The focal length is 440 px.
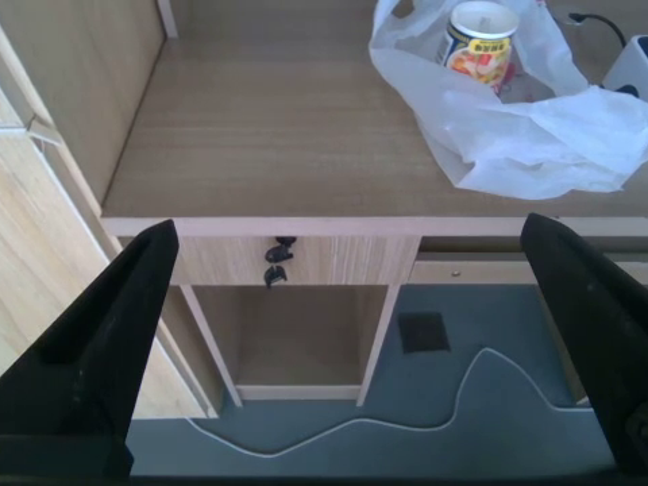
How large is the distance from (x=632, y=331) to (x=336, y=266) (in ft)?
1.508

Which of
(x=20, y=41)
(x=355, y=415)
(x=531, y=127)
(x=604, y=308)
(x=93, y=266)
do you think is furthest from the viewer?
(x=355, y=415)

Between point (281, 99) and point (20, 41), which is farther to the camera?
point (281, 99)

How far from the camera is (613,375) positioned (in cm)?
9.1

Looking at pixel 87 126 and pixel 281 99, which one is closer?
pixel 87 126

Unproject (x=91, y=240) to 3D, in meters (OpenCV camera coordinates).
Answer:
(-0.248, -0.002, 0.452)

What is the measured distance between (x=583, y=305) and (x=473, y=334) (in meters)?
1.171

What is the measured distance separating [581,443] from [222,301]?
2.970 ft

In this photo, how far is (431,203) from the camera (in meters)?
0.454

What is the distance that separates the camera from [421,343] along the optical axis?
1172 mm

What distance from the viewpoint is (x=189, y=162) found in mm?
470

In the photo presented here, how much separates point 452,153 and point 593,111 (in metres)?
0.128

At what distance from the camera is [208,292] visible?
2.348ft

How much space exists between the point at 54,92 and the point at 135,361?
1.135ft

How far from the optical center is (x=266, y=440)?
1.029 meters

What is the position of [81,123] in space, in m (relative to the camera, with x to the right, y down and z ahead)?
(-0.224, -0.110, 0.393)

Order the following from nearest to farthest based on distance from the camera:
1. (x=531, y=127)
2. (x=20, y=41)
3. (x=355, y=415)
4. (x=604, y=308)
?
(x=604, y=308), (x=20, y=41), (x=531, y=127), (x=355, y=415)

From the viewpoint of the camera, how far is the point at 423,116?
0.472 metres

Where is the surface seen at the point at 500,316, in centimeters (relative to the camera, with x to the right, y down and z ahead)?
(48.8, 20.6, 122.8)

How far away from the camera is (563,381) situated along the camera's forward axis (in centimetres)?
112.5

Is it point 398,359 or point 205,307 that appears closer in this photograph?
point 205,307

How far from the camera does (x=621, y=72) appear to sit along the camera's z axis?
0.540 metres

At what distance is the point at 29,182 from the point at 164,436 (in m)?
0.847
